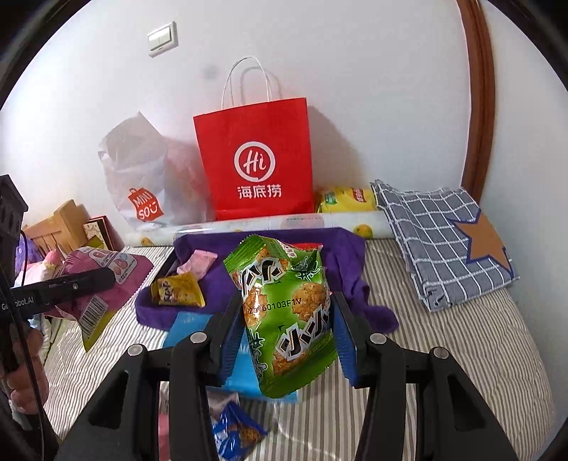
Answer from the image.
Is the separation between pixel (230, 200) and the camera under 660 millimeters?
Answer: yes
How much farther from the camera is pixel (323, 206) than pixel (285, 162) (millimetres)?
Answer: 62 millimeters
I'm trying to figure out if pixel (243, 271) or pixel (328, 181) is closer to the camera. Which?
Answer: pixel (243, 271)
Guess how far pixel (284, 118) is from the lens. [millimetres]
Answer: 347 millimeters
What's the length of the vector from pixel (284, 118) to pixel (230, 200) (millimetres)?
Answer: 212 millimeters
